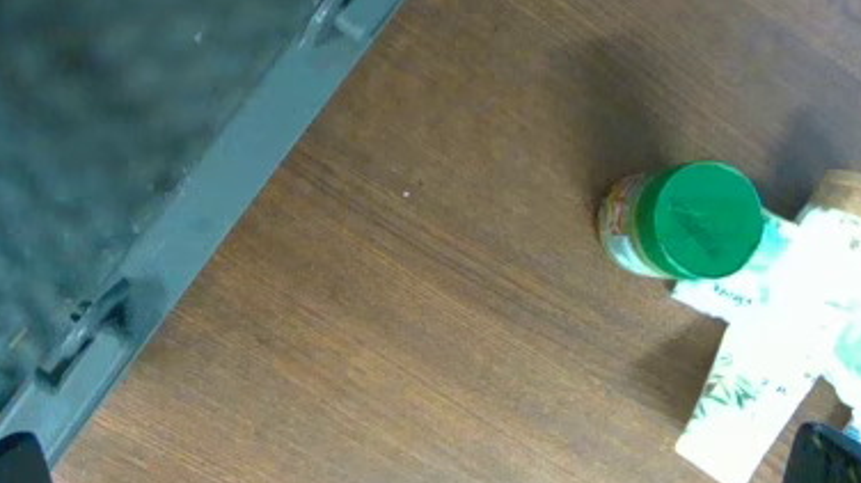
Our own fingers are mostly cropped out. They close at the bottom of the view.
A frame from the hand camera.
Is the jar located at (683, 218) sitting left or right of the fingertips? Confirmed: right.
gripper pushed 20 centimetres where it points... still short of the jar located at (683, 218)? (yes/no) yes
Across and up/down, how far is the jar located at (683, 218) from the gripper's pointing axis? Shift 14.2 centimetres right and 11.2 centimetres down.
